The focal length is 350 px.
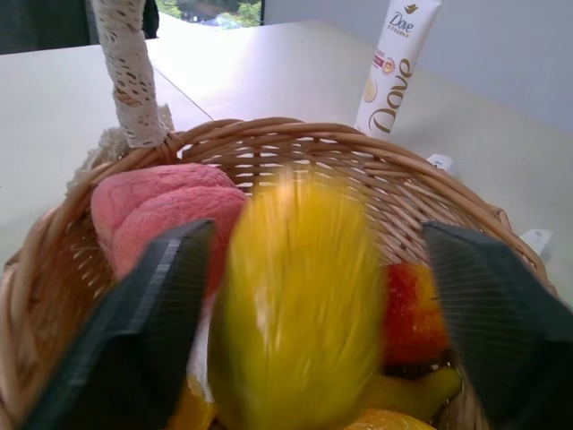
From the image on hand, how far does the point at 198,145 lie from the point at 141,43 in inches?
2.42

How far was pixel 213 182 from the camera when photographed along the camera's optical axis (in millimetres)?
153

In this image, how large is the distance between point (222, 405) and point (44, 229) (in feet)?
0.31

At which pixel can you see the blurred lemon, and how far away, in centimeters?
(295, 313), 8.1 centimeters

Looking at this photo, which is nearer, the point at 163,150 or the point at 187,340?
the point at 187,340

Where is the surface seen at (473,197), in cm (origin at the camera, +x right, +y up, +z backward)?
(9.9, 0.9, -18.3)

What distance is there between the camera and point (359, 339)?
85 millimetres

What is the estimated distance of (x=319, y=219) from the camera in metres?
0.10

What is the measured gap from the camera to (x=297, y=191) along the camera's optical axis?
0.10m

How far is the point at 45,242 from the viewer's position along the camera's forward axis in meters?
0.12

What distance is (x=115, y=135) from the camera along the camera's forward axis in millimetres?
168

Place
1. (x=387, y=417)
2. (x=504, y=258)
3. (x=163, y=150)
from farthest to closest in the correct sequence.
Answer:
(x=163, y=150)
(x=387, y=417)
(x=504, y=258)

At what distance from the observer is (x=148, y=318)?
6.0 cm

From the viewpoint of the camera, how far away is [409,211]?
21.3 cm

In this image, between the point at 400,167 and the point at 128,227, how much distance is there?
6.03 inches

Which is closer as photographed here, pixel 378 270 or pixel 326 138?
pixel 378 270

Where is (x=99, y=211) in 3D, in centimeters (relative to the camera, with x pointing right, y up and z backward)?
(-7.1, 0.1, -13.6)

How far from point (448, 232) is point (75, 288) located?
0.14m
